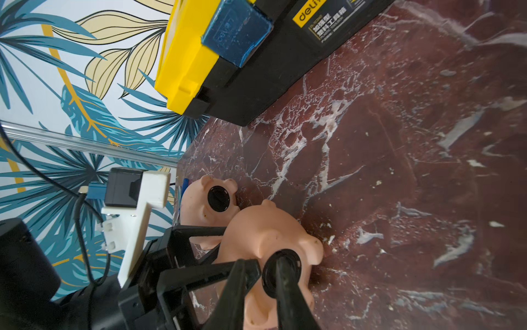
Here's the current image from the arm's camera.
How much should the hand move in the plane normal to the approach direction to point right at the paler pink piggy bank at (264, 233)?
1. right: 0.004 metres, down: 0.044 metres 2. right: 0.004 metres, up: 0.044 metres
1
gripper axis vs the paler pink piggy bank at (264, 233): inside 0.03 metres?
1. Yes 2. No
2
